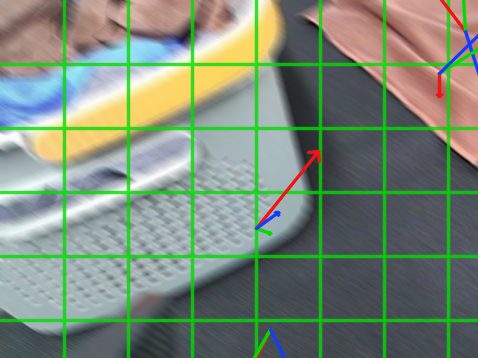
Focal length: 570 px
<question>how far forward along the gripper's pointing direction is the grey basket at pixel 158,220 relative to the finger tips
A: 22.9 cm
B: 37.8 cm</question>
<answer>A</answer>
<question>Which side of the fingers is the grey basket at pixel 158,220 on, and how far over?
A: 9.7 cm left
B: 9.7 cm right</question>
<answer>A</answer>
